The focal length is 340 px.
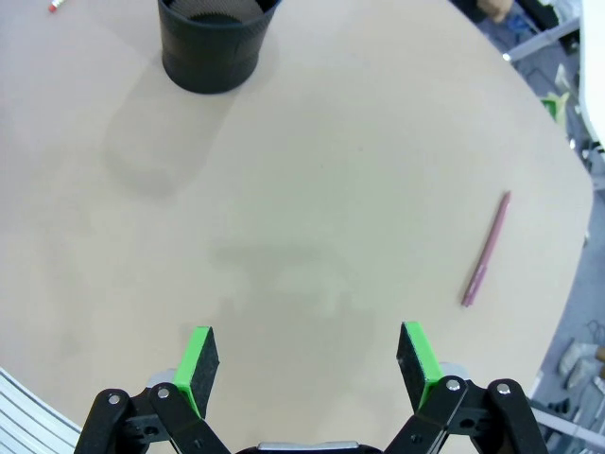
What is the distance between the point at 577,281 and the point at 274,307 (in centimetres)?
230.8

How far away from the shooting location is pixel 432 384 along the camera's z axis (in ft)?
0.326

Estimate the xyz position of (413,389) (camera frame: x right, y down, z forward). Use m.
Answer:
(0.040, 0.055, 0.112)

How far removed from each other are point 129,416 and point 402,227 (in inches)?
10.49

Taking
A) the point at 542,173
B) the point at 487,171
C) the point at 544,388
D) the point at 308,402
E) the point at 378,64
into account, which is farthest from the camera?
the point at 544,388

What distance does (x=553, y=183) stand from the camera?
376 mm

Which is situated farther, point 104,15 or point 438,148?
point 438,148

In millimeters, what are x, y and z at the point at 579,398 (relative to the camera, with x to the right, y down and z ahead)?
(2080, 1223, 1758)

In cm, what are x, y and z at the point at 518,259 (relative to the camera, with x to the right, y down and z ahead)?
(25.4, 2.8, 34.9)

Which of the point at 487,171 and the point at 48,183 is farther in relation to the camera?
the point at 487,171

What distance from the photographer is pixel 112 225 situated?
233 mm

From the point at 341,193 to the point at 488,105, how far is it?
22.5 centimetres

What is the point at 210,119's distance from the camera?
255 millimetres

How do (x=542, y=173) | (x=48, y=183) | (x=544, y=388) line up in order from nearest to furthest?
(x=48, y=183), (x=542, y=173), (x=544, y=388)

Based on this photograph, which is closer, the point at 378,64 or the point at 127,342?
the point at 127,342

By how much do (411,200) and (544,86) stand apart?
211.5 centimetres

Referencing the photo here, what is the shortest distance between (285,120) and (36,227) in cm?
22.3

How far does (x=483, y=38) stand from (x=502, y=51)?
68.04 inches

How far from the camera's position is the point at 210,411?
251 millimetres

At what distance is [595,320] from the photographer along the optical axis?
1802 millimetres

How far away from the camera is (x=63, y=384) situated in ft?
0.706

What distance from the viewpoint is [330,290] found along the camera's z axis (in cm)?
28.1

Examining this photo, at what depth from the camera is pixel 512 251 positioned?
13.63 inches
